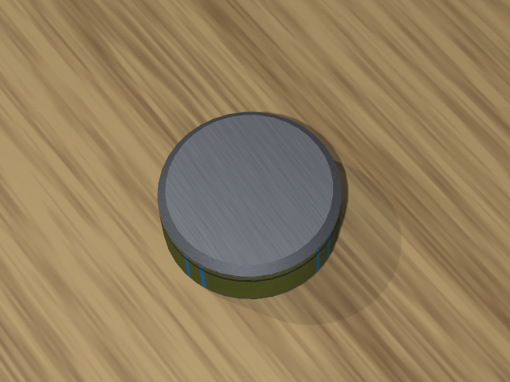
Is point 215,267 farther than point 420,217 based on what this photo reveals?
No

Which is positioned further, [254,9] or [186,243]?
[254,9]

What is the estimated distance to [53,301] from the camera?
620 millimetres

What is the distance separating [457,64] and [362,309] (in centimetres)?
14.3

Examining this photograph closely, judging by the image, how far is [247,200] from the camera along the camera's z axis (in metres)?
0.602

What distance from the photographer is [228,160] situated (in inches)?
24.06

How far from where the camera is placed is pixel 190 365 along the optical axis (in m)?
0.604

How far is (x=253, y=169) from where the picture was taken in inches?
23.97

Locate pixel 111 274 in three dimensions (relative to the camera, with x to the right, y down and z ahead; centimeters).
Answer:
(-6.8, 4.0, 62.5)

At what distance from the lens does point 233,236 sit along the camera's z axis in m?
0.594

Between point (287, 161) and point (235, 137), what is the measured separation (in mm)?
27

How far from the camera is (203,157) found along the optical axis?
24.10 inches

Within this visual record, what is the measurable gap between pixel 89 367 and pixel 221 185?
0.339ft

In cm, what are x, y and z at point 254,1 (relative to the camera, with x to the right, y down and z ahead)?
(0.0, -10.0, 69.3)

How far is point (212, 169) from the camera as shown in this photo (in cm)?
60.9

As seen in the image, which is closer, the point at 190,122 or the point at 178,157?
the point at 178,157

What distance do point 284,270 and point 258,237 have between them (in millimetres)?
19

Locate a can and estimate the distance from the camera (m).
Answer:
(249, 204), 0.601 m
